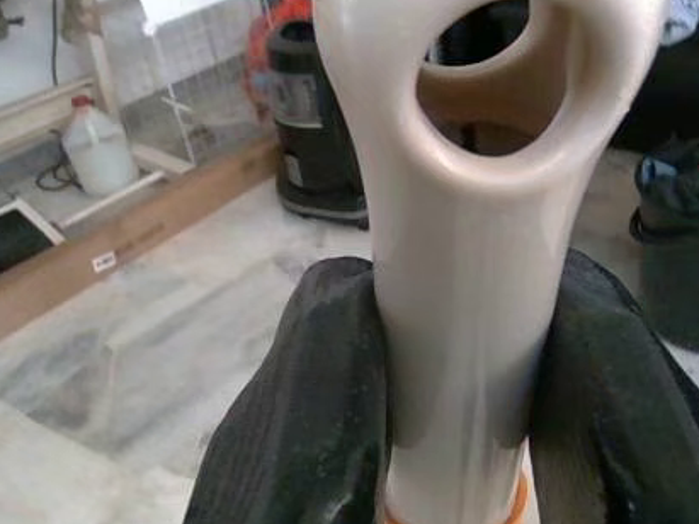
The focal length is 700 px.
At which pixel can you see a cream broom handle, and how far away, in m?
(483,196), 0.062 m

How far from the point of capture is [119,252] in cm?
141.7

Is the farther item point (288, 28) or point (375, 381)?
point (288, 28)

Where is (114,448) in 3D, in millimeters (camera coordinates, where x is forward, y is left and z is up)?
(1065, 347, -276)

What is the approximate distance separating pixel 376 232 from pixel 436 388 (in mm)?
21

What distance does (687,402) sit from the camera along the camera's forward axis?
64mm

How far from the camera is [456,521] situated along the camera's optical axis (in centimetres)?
10.1

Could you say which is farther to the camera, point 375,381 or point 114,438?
point 114,438

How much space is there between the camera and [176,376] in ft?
3.808

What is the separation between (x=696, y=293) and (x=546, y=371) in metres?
1.007

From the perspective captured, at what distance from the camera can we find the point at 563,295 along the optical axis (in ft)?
0.266

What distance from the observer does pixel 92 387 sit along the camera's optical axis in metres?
1.173

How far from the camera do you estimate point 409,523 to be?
10.5 centimetres

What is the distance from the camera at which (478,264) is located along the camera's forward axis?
0.221 feet

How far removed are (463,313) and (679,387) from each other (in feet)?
0.073

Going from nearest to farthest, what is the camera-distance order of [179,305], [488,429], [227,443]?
[227,443]
[488,429]
[179,305]

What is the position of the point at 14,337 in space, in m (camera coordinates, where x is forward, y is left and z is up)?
(1.306, 0.604, -0.136)

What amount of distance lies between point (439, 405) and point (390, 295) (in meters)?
0.016
